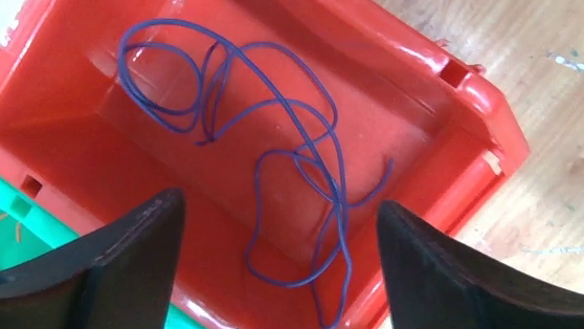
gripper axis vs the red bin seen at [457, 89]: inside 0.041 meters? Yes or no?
No.

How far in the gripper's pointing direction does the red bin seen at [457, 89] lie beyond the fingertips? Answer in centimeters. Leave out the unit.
2.1

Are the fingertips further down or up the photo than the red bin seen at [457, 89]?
Down.

